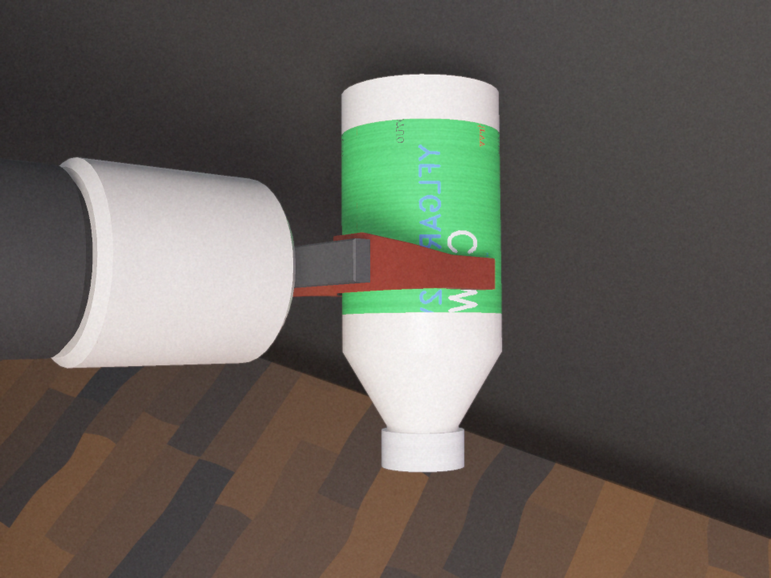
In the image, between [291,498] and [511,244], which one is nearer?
[511,244]

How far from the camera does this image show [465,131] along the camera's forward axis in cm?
31.2

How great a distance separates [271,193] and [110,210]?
0.06 meters

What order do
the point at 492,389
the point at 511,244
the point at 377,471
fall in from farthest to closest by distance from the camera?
the point at 492,389 → the point at 377,471 → the point at 511,244

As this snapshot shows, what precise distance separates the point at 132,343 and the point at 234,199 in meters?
0.05

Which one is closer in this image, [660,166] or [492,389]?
[660,166]

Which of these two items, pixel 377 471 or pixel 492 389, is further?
pixel 492 389

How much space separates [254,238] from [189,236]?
0.02 meters

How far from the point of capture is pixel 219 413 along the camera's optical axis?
0.57 meters

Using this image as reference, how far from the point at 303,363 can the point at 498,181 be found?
400 mm

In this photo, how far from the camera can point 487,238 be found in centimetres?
31.7

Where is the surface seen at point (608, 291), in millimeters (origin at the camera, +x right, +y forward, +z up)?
(107, 440, -1)

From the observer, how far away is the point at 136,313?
9.24 inches

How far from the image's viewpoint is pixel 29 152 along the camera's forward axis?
663mm

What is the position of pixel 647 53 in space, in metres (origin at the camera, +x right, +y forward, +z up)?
(0.093, 0.324, 0.084)

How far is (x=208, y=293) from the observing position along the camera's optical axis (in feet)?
0.81

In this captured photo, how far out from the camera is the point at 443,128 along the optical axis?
0.31 meters

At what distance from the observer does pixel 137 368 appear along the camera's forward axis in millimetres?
610

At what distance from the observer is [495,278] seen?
30.7 centimetres

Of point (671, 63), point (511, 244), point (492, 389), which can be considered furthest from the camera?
point (492, 389)

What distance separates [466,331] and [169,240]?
112 millimetres

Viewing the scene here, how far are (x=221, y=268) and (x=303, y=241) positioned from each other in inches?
12.16

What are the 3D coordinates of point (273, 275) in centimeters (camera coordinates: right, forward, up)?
(-3.2, 25.8, 0.4)
